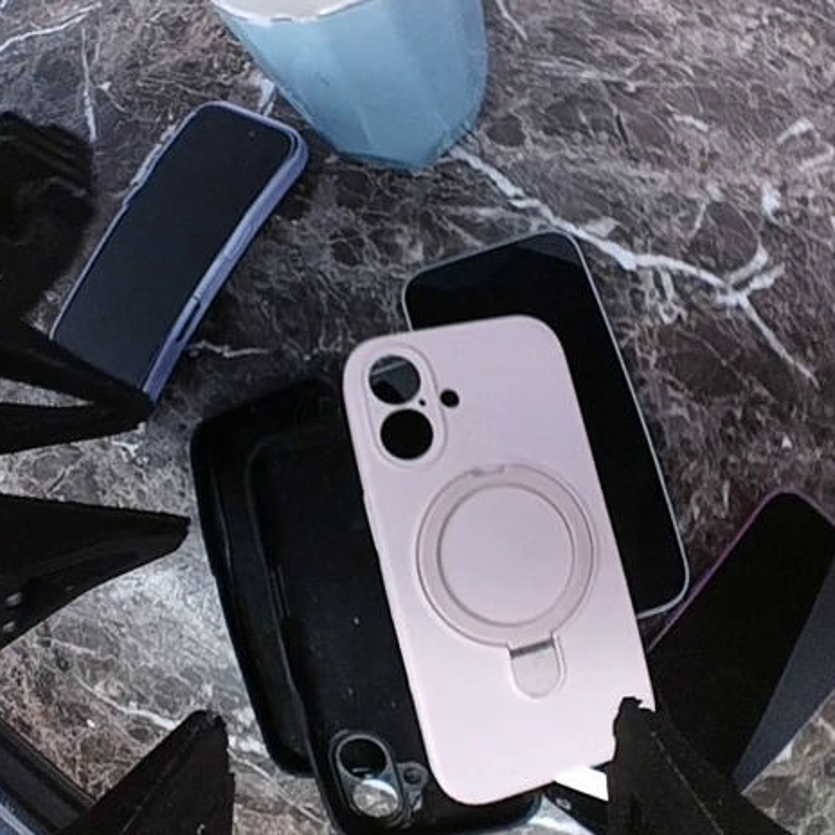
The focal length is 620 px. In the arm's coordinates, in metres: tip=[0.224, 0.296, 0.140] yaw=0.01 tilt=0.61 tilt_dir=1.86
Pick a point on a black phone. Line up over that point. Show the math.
Black phone: pixel (781, 619)
Where the gripper would land: (475, 647)
Error right in the picture: about 0.108 m
Error up in the picture: about -0.002 m
Picture right, in the arm's axes = (cos(yaw), sin(yaw)) = (cos(0.01), sin(0.01)) = (1.000, 0.010)
Picture up, in the arm's axes = (-sin(yaw), cos(yaw)) = (-0.010, 1.000)
Move = error right * picture right + error up * picture up = 0.108 * (1.000, 0.010) + (-0.002) * (-0.010, 1.000) = (0.108, -0.001) m
New position = tip + move = (0.224, 0.296) + (0.108, -0.001) = (0.332, 0.295) m
Distance to move = sqrt(0.108^2 + (-0.001)^2) = 0.108 m
Lined up before the move (within 0.02 m)? 0.108 >= 0.02, so no
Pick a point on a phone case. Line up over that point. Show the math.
Phone case: pixel (513, 616)
Where the gripper would land: (475, 647)
Error right in the picture: about 0.011 m
Error up in the picture: about 0.009 m
Picture right, in the arm's axes = (cos(yaw), sin(yaw)) = (cos(0.01), sin(0.01)) = (1.000, 0.010)
Picture up, in the arm's axes = (-sin(yaw), cos(yaw)) = (-0.010, 1.000)
Move = error right * picture right + error up * picture up = 0.011 * (1.000, 0.010) + 0.009 * (-0.010, 1.000) = (0.011, 0.009) m
New position = tip + move = (0.224, 0.296) + (0.011, 0.009) = (0.235, 0.305) m
Distance to move = sqrt(0.011^2 + 0.009^2) = 0.014 m
Lined up before the move (within 0.02 m)? 0.014 < 0.02, so yes
